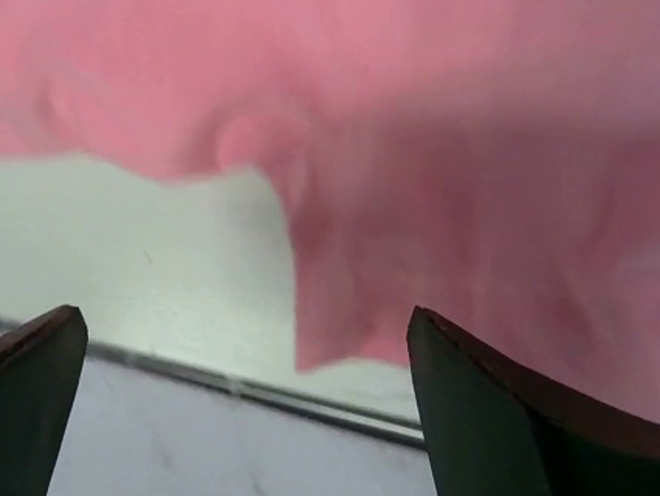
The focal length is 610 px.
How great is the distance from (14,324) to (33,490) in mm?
264

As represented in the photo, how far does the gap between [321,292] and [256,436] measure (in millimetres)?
112

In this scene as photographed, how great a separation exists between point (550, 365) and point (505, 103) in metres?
0.098

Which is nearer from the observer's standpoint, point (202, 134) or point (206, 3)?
point (206, 3)

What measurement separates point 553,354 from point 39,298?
255 mm

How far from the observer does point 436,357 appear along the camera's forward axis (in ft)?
0.432

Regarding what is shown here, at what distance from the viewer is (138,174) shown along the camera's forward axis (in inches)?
9.32

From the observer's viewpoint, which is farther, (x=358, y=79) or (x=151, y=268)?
(x=151, y=268)

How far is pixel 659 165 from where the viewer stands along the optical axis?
16.8 centimetres

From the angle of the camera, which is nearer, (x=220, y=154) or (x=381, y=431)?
(x=220, y=154)

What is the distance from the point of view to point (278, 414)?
0.291 metres

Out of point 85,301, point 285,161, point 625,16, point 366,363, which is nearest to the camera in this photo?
point 625,16

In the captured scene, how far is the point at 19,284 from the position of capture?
0.316m

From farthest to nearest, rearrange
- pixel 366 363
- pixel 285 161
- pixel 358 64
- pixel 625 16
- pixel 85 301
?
1. pixel 85 301
2. pixel 366 363
3. pixel 285 161
4. pixel 358 64
5. pixel 625 16

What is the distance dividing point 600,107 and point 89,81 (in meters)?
0.170

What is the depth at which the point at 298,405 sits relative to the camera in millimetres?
284

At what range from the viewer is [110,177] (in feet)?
0.799

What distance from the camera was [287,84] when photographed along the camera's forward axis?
192 mm

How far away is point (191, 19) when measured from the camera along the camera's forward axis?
0.621ft

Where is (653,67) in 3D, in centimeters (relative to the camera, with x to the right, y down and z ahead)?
(7.8, -4.4, 15.5)

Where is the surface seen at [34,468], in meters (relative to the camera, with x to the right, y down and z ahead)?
(-0.058, 0.043, 0.113)

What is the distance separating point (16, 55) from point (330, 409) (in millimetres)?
199

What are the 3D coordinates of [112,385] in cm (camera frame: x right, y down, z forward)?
(-12.4, 7.8, 33.5)
